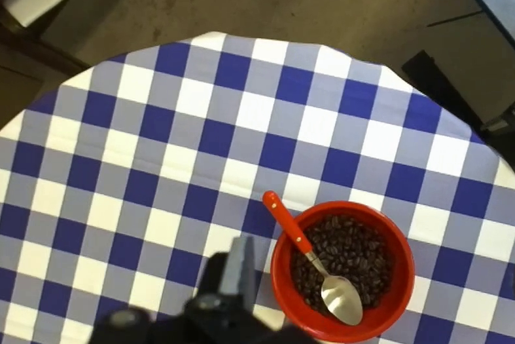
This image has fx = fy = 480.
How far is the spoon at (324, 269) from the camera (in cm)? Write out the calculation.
Actual size ≈ 16.4 cm
Edge pixels: (287, 209), (357, 323)
Apparent size = √((357 − 287)² + (323 − 209)²) = 134 px
Distance from the camera = focal length × actual size / apparent size = 480 × 16.4 / 134 = 58.7 cm
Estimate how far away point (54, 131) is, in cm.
65.1
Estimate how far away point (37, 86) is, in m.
1.527
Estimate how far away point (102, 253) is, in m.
0.645
